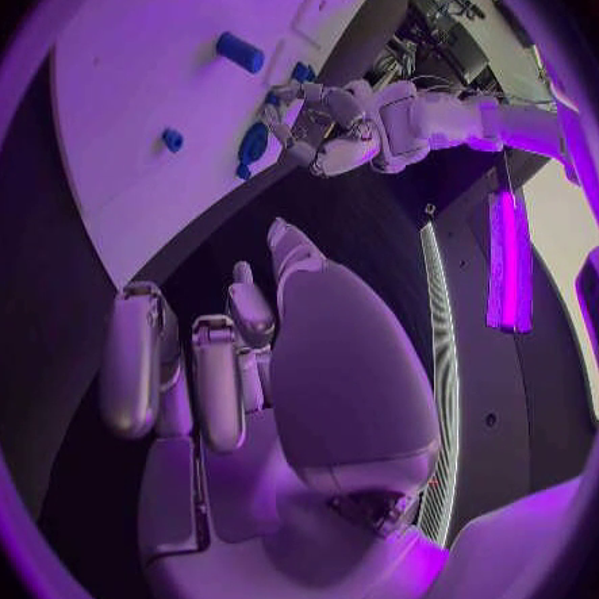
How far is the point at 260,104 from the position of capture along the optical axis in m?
0.190

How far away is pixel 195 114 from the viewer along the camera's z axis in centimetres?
11.6

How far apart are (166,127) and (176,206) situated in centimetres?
9.6

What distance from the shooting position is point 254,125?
215 millimetres

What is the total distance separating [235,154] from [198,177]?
74mm

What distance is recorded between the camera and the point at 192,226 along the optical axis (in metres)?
0.262

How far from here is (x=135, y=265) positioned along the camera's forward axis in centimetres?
16.6

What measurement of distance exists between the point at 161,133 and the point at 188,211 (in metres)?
0.126

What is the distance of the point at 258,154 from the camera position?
25.9 cm

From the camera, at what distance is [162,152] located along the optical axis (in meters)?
0.112

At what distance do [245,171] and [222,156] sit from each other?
6.3 cm

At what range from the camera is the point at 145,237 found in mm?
158

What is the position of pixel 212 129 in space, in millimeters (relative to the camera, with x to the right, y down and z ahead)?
(-93, -150, 152)

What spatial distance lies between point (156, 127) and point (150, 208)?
0.075 metres

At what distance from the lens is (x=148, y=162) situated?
0.342 feet

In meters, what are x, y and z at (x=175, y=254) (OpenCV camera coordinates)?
(-0.211, -0.061, 0.262)

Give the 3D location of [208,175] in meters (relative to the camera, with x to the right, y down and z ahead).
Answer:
(-0.122, -0.135, 0.206)

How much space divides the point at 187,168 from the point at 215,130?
47mm
